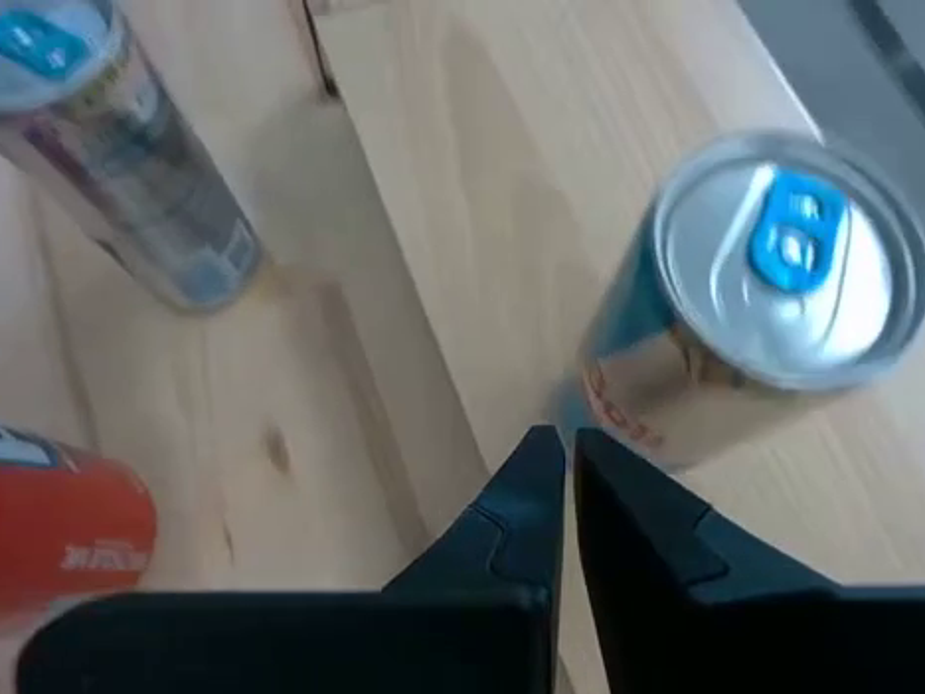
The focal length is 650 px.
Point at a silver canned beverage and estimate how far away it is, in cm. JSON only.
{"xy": [38, 68], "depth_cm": 17.2}
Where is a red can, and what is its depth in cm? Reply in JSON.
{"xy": [20, 513], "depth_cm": 17.5}
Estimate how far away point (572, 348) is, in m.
0.249
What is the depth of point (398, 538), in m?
0.264
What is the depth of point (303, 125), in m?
0.329
